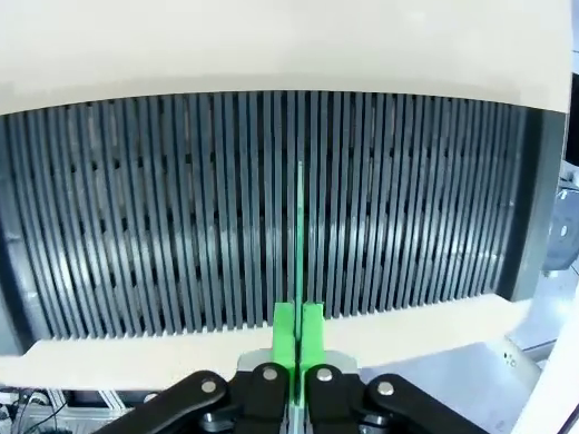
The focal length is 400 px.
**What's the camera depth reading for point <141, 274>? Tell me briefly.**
Estimated at 269 mm.

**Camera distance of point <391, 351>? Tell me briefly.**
About 371 mm from the camera.

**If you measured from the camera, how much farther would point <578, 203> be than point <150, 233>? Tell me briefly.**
Around 733 mm, I think.

